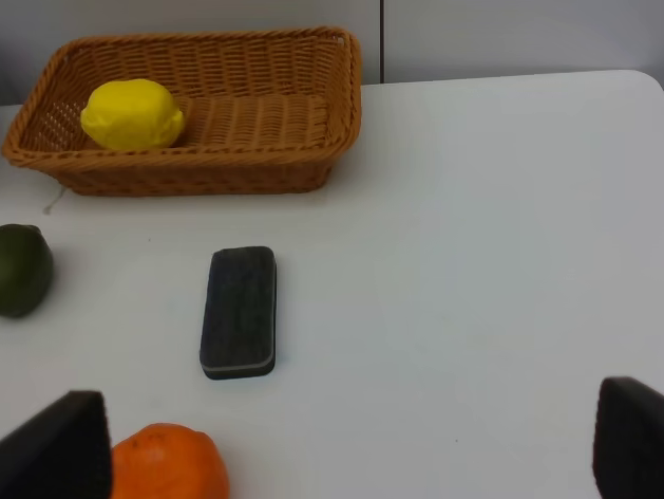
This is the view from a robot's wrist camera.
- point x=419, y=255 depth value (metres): 0.502
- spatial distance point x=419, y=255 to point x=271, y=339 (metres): 0.140
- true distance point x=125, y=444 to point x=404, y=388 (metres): 0.176
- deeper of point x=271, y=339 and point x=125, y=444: point x=271, y=339
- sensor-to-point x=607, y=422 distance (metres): 0.113
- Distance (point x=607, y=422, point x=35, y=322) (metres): 0.449
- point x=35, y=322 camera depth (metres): 0.475
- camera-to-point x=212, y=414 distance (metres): 0.418
